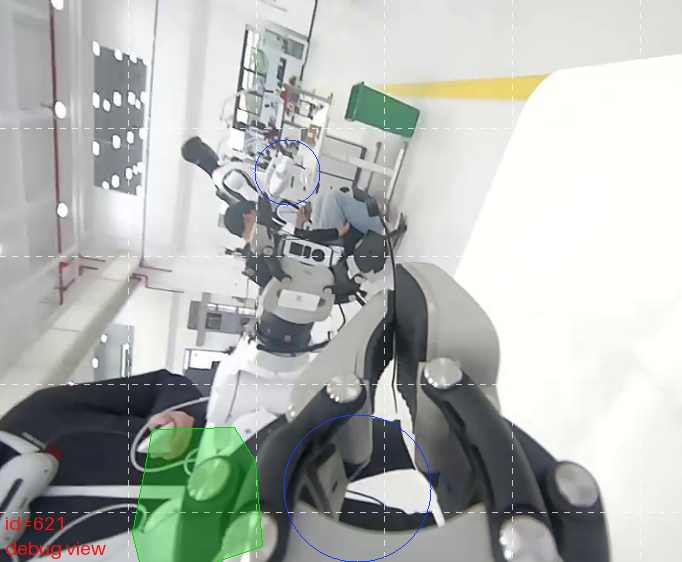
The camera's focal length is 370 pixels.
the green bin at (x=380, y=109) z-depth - 2.39 metres
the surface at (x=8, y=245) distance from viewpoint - 5.12 metres
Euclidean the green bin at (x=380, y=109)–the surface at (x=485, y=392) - 2.59 metres
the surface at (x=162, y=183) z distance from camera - 6.34 metres
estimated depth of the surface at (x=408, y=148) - 2.58 metres
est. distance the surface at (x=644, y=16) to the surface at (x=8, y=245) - 6.42 metres
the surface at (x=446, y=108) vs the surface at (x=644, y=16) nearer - the surface at (x=644, y=16)
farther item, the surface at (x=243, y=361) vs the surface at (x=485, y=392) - the surface at (x=243, y=361)
